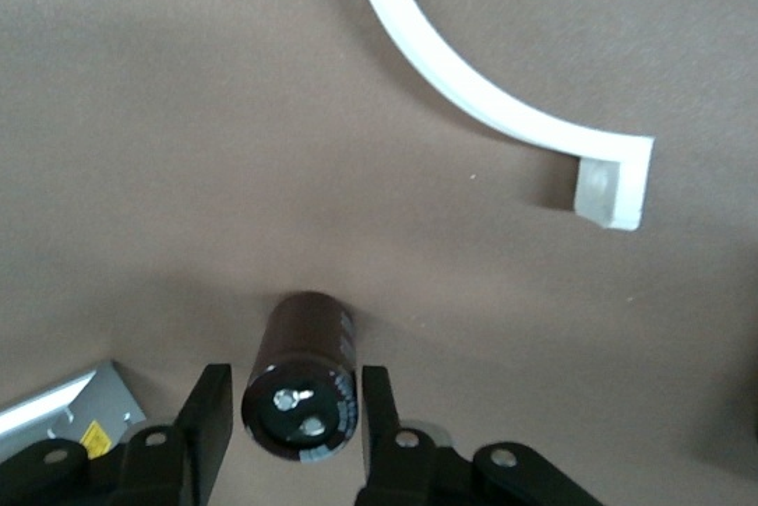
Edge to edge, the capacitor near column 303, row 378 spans 2.7 centimeters.
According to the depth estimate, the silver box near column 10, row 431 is 17.6 centimeters from the camera.
